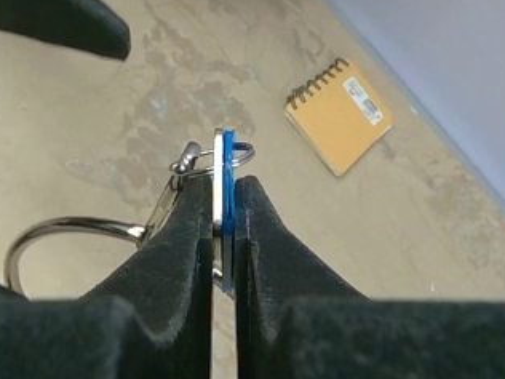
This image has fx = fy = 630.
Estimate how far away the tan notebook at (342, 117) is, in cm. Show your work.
True size ≈ 8.3 cm
Endpoints: (312, 80), (367, 148)
Size in the image = √((367 − 312)² + (148 − 80)²) = 87 px
Depth = focal length × true size ÷ size in the image = 630 × 8.3 ÷ 87 = 60.1 cm
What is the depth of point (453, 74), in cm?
65.5
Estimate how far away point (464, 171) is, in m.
0.657
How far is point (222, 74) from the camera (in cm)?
56.5
